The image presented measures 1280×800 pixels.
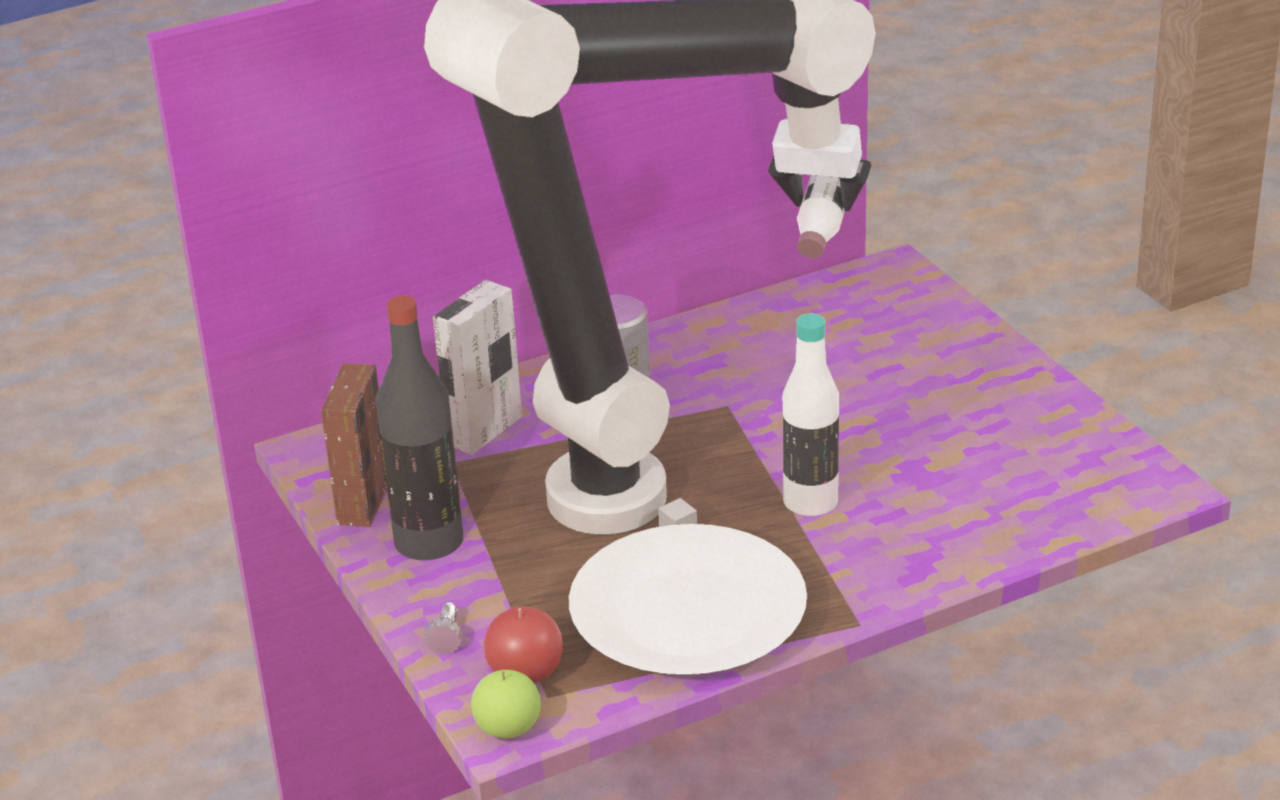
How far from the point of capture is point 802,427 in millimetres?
2459

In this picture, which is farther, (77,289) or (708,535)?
(77,289)

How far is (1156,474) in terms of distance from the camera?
2.559 m

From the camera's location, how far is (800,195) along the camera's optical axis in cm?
259.3

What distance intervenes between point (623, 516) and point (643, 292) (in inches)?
22.33

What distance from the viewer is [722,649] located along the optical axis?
2336 millimetres

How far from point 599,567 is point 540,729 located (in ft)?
0.765

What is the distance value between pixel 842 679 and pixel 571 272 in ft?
4.292

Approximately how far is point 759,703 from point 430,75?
1.175 metres

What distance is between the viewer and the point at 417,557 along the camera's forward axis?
2.485 m

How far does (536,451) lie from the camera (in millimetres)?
2644

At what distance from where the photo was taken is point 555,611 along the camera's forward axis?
7.885ft

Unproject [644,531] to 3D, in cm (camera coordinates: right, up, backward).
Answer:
(0.5, -14.0, -247.0)

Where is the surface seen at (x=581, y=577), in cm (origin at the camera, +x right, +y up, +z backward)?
(-6.1, -18.5, -241.1)

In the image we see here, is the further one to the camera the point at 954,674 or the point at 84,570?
the point at 84,570

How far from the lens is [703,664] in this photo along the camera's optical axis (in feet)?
7.554

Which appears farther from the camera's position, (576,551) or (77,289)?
(77,289)
